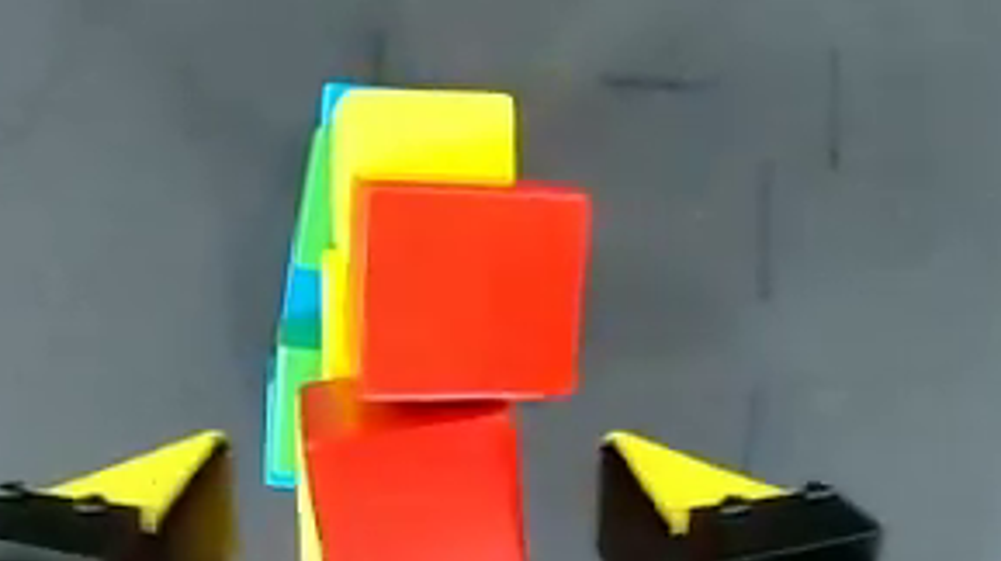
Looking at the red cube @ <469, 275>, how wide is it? about 1.2 in
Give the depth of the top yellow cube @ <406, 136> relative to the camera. about 4.8 in
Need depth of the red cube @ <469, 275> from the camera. about 3.7 in
